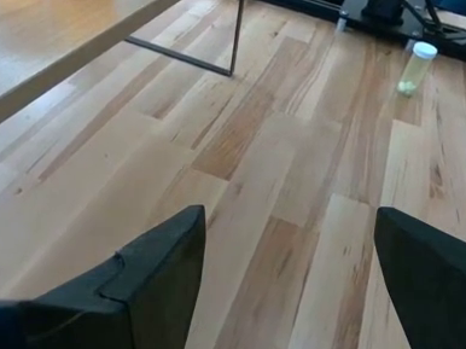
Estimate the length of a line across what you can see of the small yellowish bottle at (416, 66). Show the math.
Physical size ≈ 6.5 cm
Edges: (403, 93), (428, 43)
Size in the image = √((428 − 403)² + (93 − 43)²) = 56 px
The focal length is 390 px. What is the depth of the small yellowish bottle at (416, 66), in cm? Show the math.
Distance from the camera = focal length × physical size / size in the image = 390 × 6.5 / 56 = 45.3 cm
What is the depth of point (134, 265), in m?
0.069
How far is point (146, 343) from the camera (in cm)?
6.3
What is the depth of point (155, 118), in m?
0.393
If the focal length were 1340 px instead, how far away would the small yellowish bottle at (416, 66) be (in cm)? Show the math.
Distance from the camera = focal length × physical size / size in the image = 1340 × 6.5 / 56 = 155.5 cm
